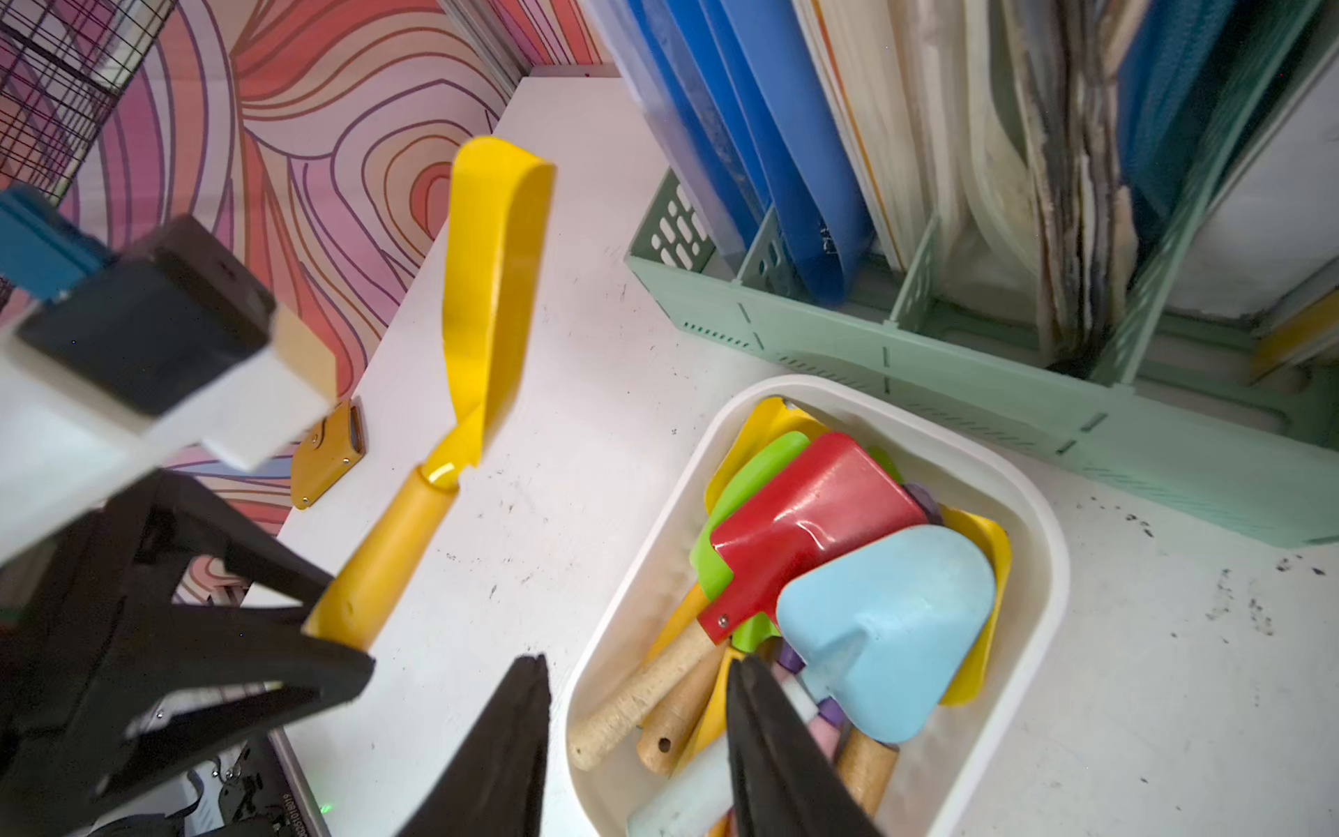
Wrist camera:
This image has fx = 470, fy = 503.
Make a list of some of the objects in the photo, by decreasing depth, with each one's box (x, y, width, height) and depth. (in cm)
white plastic bin: [550, 375, 519, 462], 28.2 cm
blue folder: [629, 0, 136, 247], 24.7 cm
red toy shovel: [568, 432, 359, 338], 23.4 cm
light blue toy shovel: [628, 525, 366, 312], 21.6 cm
blue folder: [702, 0, 172, 305], 19.7 cm
green plastic file rack: [626, 0, 713, 548], 17.4 cm

